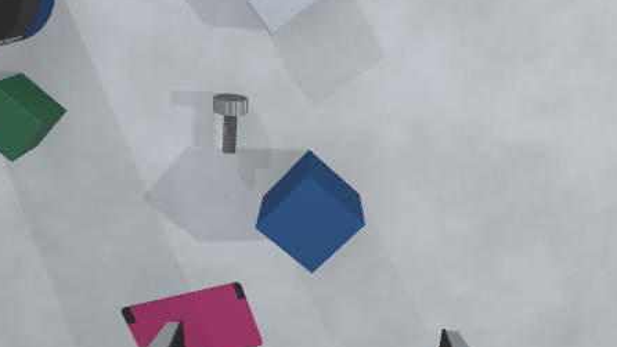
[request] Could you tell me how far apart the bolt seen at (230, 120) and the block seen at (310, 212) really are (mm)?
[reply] 68 millimeters
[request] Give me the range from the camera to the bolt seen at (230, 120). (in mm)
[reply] 297 millimeters
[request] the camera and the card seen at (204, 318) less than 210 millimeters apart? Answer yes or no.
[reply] No
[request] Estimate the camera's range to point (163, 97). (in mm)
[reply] 306 millimeters
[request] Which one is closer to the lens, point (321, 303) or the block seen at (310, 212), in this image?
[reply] The block seen at (310, 212)
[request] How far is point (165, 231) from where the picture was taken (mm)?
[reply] 337 millimeters
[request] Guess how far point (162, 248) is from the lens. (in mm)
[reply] 341 millimeters
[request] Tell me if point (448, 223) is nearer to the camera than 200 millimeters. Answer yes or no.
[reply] No
